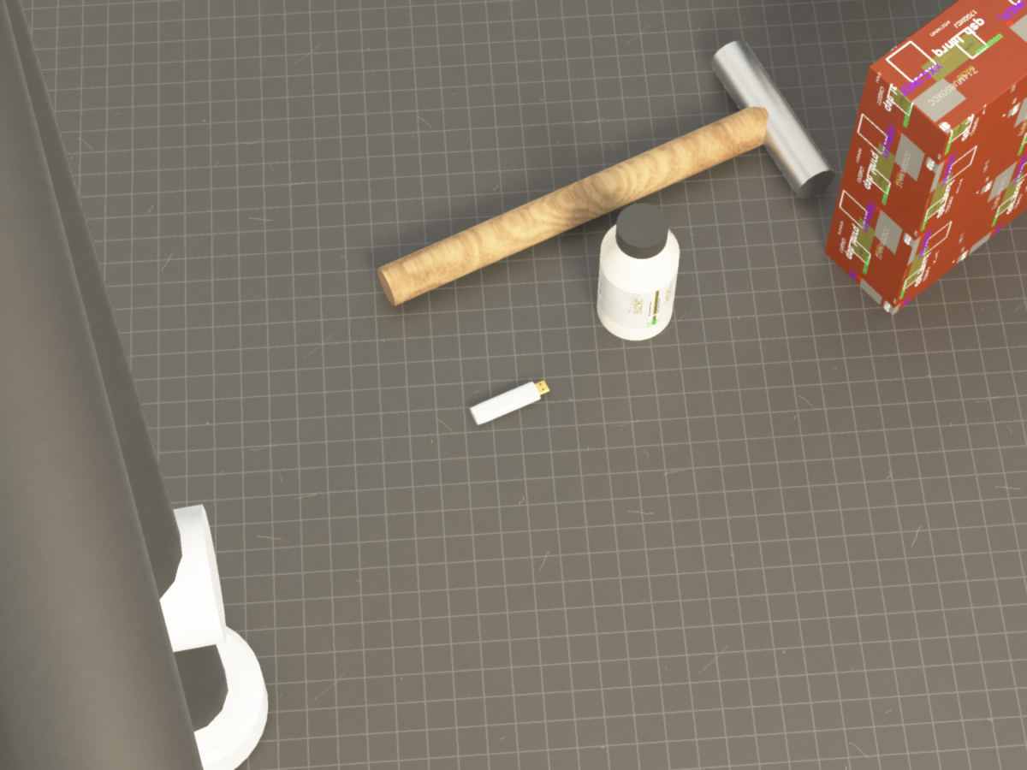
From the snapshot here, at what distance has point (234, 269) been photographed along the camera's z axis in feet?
4.48

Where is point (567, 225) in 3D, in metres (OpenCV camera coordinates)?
(0.033, -0.098, 1.363)

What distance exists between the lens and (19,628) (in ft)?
1.80

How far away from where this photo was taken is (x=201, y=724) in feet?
3.90

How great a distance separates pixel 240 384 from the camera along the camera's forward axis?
133.0cm

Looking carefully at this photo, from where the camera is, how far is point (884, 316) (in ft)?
4.43

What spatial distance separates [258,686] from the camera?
120.8cm

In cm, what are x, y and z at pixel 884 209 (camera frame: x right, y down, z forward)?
(21.3, -10.1, 127.7)

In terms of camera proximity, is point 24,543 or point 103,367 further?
point 103,367

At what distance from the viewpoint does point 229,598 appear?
1267 millimetres

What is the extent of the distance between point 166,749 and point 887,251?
82.8 cm

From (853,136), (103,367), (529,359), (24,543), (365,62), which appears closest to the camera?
(24,543)

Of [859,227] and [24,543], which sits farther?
[859,227]

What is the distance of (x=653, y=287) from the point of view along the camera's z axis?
1.29m

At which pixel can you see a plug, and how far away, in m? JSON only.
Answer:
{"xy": [508, 401], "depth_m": 1.316}

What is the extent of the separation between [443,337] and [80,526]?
0.80 metres

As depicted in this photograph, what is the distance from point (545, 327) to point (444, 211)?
0.10m

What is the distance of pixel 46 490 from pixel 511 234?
814mm
